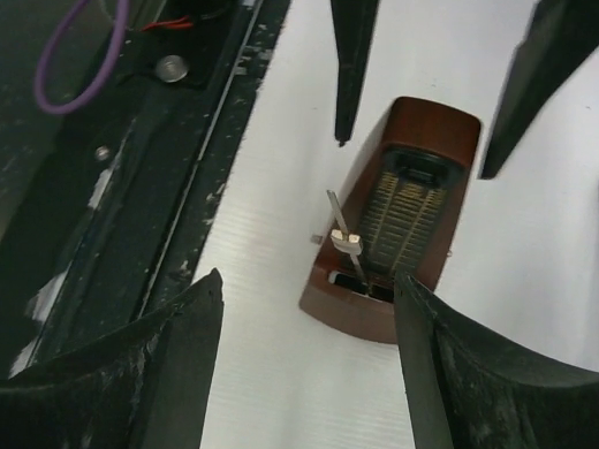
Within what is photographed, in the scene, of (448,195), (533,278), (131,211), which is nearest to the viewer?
(448,195)

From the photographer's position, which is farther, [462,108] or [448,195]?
[462,108]

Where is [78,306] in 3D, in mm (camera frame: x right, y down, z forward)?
(-171, 64, 359)

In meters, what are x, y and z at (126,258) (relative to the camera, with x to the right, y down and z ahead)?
(-0.140, 0.028, 0.372)

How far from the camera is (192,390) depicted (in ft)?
0.38

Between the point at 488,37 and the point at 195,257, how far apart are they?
13.93 inches

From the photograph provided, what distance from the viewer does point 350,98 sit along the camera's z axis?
175mm

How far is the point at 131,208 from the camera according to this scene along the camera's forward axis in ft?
1.27

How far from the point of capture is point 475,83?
1.380ft

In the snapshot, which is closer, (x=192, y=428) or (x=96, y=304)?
(x=192, y=428)

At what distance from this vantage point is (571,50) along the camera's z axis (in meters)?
0.14

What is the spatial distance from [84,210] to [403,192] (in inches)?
11.56

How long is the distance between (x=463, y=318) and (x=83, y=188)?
0.37 meters

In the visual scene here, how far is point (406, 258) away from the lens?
0.808 ft

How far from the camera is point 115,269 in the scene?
1.210 feet

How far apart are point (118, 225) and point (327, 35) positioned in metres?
0.27

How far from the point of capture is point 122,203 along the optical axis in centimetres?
38.8

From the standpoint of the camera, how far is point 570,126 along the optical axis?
0.40 m

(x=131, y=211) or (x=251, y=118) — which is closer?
(x=131, y=211)

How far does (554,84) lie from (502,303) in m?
0.24

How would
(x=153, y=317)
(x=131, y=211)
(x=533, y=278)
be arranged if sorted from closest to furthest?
1. (x=153, y=317)
2. (x=533, y=278)
3. (x=131, y=211)

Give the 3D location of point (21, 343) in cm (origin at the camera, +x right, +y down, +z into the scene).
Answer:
(-20.8, 8.9, 34.7)

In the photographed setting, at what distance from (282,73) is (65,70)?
20.4cm
